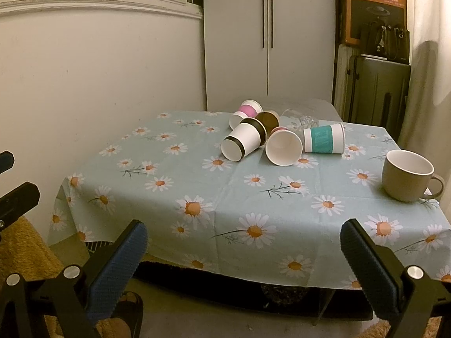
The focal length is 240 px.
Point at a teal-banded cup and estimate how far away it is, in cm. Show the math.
Pixel: (320, 139)
Opposite edges: (324, 126), (324, 153)
Size in pixels = 153 - 126 = 27 px
Actual size ≈ 6.0 cm
Depth = focal length · actual size / size in pixels = 240 · 6.0 / 27 = 53.3 cm
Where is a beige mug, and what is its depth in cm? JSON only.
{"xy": [406, 173], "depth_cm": 32.6}
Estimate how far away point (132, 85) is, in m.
1.080
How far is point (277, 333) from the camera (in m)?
0.510
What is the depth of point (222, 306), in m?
0.591
